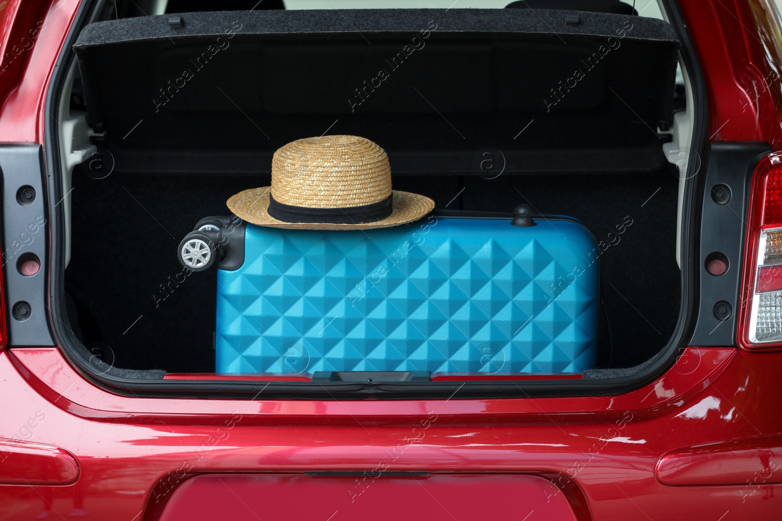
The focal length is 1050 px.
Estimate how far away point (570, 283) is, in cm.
165.9
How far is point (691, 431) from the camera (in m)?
1.395
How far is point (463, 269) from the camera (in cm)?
163.9
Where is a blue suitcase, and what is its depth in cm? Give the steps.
Position in the image: (405, 296)
Endpoints: (217, 296), (596, 296)
Size in the image = 596 - 217 = 379 px
Physical size ≈ 59.4 cm
Depth = focal length * physical size / size in the image = 1050 * 59.4 / 379 = 164.6 cm
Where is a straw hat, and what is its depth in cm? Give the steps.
Position in the image: (330, 189)
Endpoints: (228, 200), (432, 200)
Size in the image = 432 - 228 = 204 px
Physical size ≈ 31.7 cm
Depth = focal length * physical size / size in the image = 1050 * 31.7 / 204 = 163.2 cm
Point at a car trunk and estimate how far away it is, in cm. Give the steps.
Position in the image: (384, 93)
Endpoints: (74, 173), (670, 122)
Size in the image = sqrt((670 - 74)^2 + (173 - 122)^2) = 598 px
Physical size ≈ 107.0 cm
Depth = focal length * physical size / size in the image = 1050 * 107.0 / 598 = 187.9 cm
